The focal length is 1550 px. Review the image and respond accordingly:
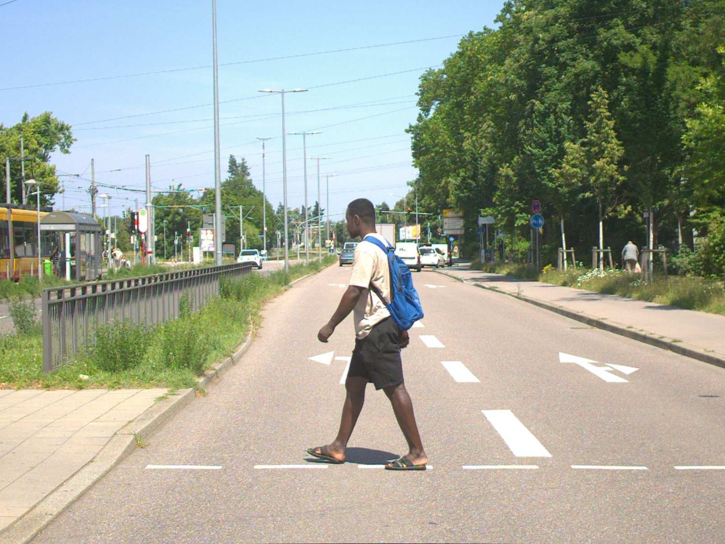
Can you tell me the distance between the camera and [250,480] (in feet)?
32.6

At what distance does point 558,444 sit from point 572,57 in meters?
50.3

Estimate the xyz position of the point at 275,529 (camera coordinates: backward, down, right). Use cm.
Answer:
(-820, 135, -46)

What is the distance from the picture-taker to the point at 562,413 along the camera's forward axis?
45.2ft

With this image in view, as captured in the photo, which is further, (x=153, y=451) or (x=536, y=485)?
(x=153, y=451)

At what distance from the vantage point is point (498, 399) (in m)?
15.1

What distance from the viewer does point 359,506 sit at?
355 inches

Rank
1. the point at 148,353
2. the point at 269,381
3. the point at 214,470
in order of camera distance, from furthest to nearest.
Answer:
the point at 269,381, the point at 148,353, the point at 214,470

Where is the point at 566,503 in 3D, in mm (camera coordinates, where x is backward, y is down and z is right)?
(-9061, 1342, 1193)

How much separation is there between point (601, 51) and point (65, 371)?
46440mm

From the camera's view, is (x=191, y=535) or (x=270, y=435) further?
(x=270, y=435)

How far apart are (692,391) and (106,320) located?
6896mm

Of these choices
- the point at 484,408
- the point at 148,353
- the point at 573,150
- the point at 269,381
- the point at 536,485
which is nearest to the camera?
the point at 536,485

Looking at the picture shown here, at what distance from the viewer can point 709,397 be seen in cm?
1519

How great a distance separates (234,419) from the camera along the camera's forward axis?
13.4m

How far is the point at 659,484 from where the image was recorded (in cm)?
978

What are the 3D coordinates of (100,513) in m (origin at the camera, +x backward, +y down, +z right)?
(-8.78, 1.35, -1.48)

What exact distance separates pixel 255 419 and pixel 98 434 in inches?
85.1

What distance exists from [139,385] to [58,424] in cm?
301

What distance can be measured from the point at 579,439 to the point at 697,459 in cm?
117

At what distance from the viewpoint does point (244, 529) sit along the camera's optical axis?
27.0 ft

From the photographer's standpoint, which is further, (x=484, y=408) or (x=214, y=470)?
(x=484, y=408)

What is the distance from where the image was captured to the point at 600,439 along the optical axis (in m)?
11.9
